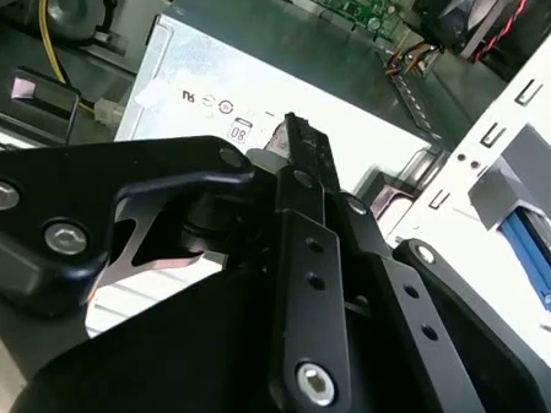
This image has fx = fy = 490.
Check whether point column 270, row 384 lies at a greater depth than point column 141, row 201.
1) No 2) Yes
1
Is point column 10, row 81 further back in the scene than point column 355, row 380?
1) No 2) Yes
2
Can you tell me whether point column 128, row 132 or point column 274, row 249 is closer to the camera?
1) point column 128, row 132 2) point column 274, row 249
2
Work out how far point column 336, row 126 is from the camera's viewpoint.
1) 6 cm 2) 22 cm 3) 14 cm 4) 9 cm
2
Q: distance between point column 128, row 132 and point column 270, row 384?
1) 5 cm 2) 18 cm 3) 10 cm
2
Measure point column 355, row 380 to point column 274, row 249, straight line. Round it.
3 cm
What's the length of the vector from point column 336, row 126 to point column 10, row 81?
1) 7 cm 2) 10 cm 3) 15 cm 4) 21 cm
3
